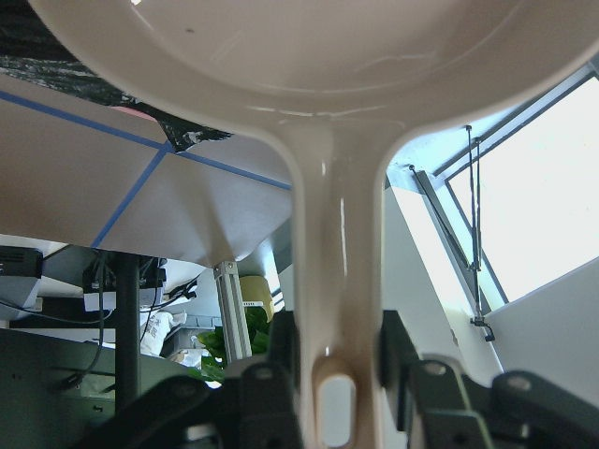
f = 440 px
* **closer: the spot at (503, 96) or the spot at (21, 103):** spot at (503, 96)
* **nearer of the spot at (384, 355) and the spot at (266, 61):** spot at (384, 355)
* **dist the spot at (321, 153) to the spot at (503, 96) (cm):** 6.4
* **farther from viewpoint the spot at (394, 385) vs the spot at (321, 153):** spot at (321, 153)
* **the spot at (159, 264) camera depth (cm):** 82.4
* **direct distance the spot at (394, 385)–the spot at (266, 61) (cm):** 13.3
